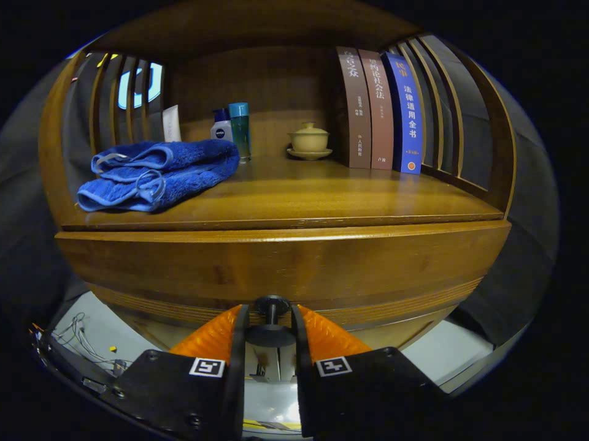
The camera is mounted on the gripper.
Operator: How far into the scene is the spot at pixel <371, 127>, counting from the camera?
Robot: Looks like 26.5 cm.
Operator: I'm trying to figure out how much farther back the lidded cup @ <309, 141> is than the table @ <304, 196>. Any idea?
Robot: Around 16.7 cm deeper.
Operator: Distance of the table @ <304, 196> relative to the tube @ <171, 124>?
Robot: Around 35.8 cm, point to point.
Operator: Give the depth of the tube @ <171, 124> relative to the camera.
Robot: Roughly 30.9 cm.
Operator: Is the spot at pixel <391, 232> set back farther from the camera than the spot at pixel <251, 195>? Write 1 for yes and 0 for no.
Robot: 0
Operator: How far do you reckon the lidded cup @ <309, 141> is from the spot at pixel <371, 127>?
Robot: Looks like 11.6 cm.
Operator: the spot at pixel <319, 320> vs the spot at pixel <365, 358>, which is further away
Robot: The spot at pixel <319, 320> is the farther one.
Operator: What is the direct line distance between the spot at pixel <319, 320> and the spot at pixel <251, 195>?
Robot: roughly 12.7 cm
